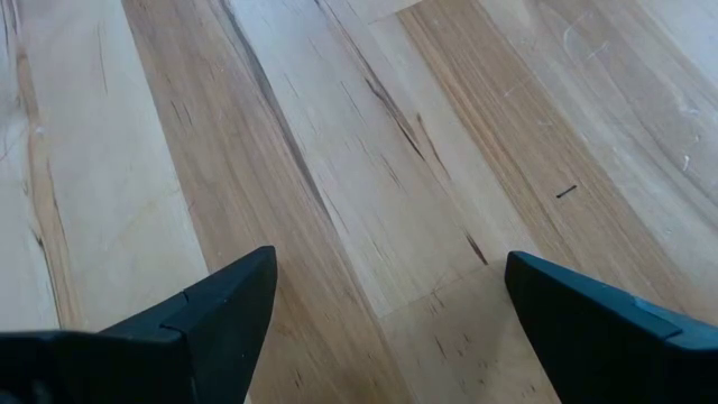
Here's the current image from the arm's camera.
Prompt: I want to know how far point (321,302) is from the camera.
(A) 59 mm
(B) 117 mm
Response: B

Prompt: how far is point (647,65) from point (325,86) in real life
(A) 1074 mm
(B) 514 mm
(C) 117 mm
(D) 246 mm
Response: C

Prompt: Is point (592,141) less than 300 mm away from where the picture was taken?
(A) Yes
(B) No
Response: A

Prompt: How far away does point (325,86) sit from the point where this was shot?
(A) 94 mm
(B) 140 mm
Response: B

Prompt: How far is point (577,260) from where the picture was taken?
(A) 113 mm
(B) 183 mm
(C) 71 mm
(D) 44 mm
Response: A

